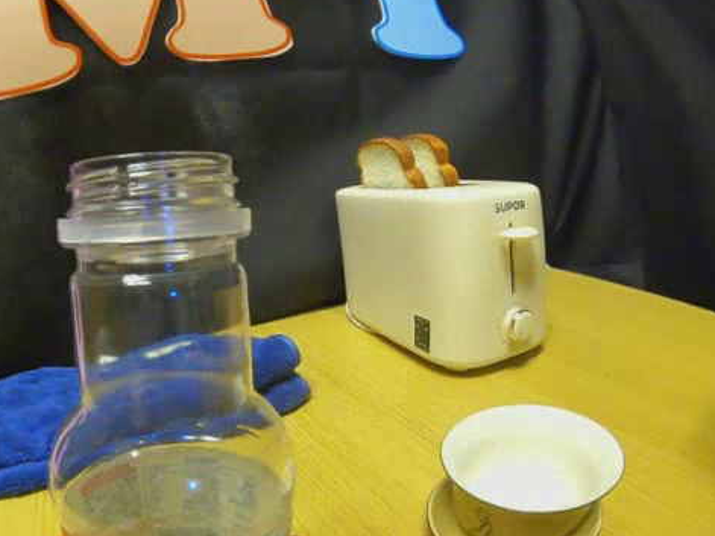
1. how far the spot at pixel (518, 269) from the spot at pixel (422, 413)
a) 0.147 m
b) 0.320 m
a) 0.147 m
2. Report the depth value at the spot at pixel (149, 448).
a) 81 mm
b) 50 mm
a) 81 mm
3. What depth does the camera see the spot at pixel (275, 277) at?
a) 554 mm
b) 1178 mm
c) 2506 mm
a) 554 mm
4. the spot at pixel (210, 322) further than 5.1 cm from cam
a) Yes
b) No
a) Yes
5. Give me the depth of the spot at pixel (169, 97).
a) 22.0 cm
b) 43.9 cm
b) 43.9 cm
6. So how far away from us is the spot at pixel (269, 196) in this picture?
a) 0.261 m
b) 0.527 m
b) 0.527 m
